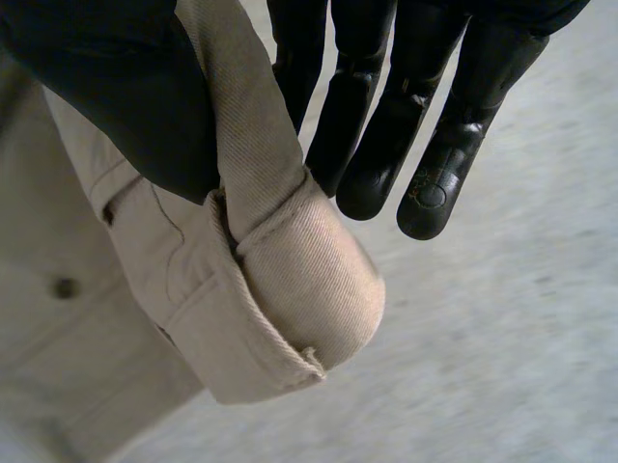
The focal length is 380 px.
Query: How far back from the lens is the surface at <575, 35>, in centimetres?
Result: Its depth is about 77.5 cm.
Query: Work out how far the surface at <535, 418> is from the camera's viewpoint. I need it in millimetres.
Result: It's about 600 mm away.
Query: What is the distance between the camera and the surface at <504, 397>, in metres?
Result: 0.599 m or so.
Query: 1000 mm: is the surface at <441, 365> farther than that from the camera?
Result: No
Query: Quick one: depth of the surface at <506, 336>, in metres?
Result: 0.620 m.
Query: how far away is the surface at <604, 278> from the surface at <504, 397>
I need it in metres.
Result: Somewhere around 0.293 m.
